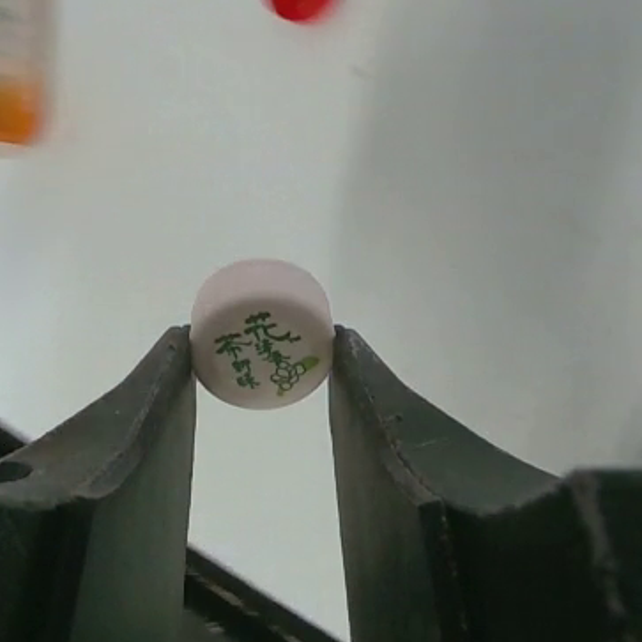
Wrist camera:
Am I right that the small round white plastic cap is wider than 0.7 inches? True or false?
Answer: True.
